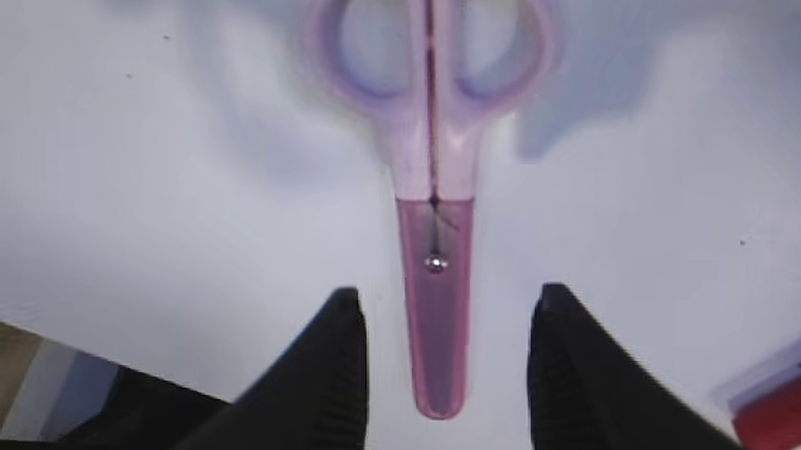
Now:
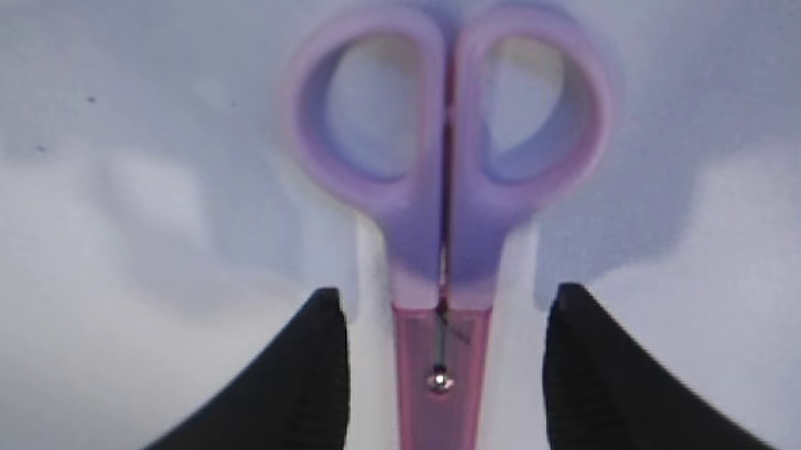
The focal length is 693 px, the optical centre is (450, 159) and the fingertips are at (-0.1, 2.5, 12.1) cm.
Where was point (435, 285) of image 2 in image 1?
[428, 179]
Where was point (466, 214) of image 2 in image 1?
[448, 122]
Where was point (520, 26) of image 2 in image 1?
out of view
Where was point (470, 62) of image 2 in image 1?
[442, 1]
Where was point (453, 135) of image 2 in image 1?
[434, 59]
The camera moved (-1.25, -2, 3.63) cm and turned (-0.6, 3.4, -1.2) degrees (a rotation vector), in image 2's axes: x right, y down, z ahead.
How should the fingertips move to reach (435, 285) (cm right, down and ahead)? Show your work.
Match in image 1: (428, 179)
Lens distortion: small
Without the rotation = (428, 179) rotated by (0.6, -3.4, 1.2) degrees = (386, 171)
Parallax in y = 171 - 285 = -114 px
Pixels from centre = 171 - 159 = 12 px
Depth = (focal length * move down - pixels from centre * move ahead) / parallax = (693 * (-2) - 12 * 3.63) / (-114) = (-1386 - 43.56) / (-114) = -1429.56 / (-114) = 12.5 cm
Right of the camera = (x - centre x) * depth / focal length = (435 - 450) * 12.5 / 693 = -0.3 cm
Down from the camera = (y - centre y) * depth / focal length = (285 - 159) * 12.5 / 693 = 2.3 cm
From the fingertips = (right, down, depth) - fingertips = (-0.3, 2.3, 12.5) - (-0.1, 2.5, 12.1) = (-0.2, -0.2, 0.4) cm
Between the fingers? yes
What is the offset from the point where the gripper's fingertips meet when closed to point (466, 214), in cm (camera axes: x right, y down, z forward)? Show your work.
Match in image 1: (448, 122)
Lens distortion: small
Without the rotation = (448, 122) rotated by (0.6, -3.4, 1.2) degrees = (408, 114)
Parallax in y = 114 - 214 = -100 px
Pixels from centre = 114 - 159 = -45 px
Depth = (focal length * move down - pixels from centre * move ahead) / parallax = (693 * (-2) - (-45) * 3.63) / (-100) = (-1386 - (-163.35)) / (-100) = -1222.65 / (-100) = 12.2 cm
Right of the camera = (x - centre x) * depth / focal length = (466 - 450) * 12.2 / 693 = 0.3 cm
Down from the camera = (y - centre y) * depth / focal length = (214 - 159) * 12.2 / 693 = 1.0 cm
From the fingertips = (right, down, depth) - fingertips = (0.3, 1.0, 12.2) - (-0.1, 2.5, 12.1) = (0.4, -1.5, 0.1) cm
Between the fingers? maybe
